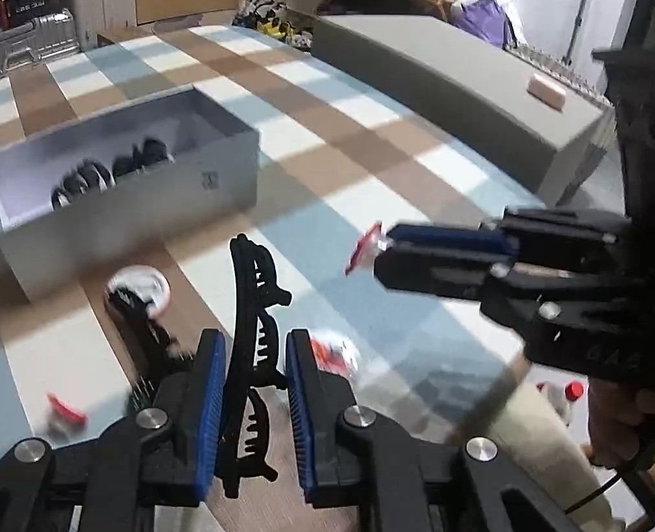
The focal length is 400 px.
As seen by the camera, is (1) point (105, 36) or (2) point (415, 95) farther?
(1) point (105, 36)

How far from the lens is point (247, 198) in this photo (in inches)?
11.35

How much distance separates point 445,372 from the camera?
9.17 inches

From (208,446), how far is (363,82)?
56.3cm

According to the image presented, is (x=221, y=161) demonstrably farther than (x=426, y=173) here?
No

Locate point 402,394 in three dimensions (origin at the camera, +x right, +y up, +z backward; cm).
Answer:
(4.4, -7.3, -21.9)

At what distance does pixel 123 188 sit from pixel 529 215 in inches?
8.59

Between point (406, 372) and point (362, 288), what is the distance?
0.213 feet

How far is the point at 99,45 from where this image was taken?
126.1 centimetres

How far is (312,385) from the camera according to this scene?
0.308ft

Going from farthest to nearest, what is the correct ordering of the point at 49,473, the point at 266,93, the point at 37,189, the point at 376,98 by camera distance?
the point at 376,98, the point at 266,93, the point at 37,189, the point at 49,473

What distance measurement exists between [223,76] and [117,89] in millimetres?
136

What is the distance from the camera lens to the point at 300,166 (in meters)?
0.34

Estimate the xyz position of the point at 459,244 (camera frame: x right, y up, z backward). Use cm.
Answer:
(5.7, 0.9, -16.4)

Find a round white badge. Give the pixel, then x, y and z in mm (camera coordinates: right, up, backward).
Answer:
(150,285), at (-108, -13, -229)

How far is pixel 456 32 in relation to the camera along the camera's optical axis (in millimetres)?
669

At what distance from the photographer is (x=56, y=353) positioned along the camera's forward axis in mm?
187

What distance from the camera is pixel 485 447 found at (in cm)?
7.3
